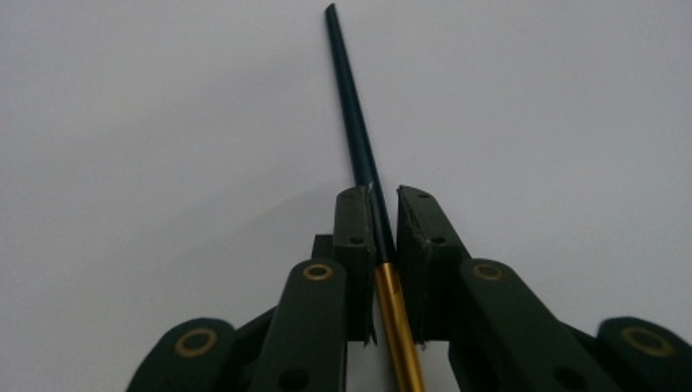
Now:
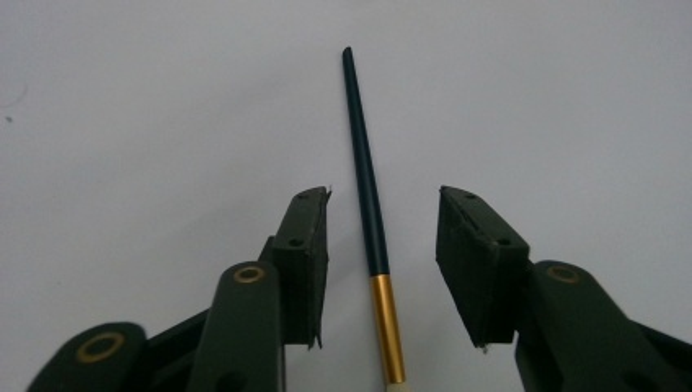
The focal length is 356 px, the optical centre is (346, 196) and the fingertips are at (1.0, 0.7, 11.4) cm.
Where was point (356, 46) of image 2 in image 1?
[345, 7]
